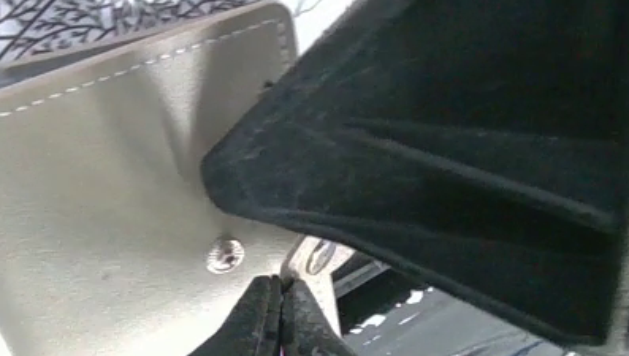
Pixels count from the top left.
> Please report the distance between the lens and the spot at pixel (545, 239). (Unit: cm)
Close to 11 centimetres.
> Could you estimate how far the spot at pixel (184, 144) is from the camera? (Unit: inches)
It's about 5 inches away.
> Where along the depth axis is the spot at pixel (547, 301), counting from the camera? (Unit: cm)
It's roughly 10 centimetres from the lens.
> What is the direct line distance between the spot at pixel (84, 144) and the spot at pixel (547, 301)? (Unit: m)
That's roughly 0.08 metres.
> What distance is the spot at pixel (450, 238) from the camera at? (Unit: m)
I'd estimate 0.12 metres.
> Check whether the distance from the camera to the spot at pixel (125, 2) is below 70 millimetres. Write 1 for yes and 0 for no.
0
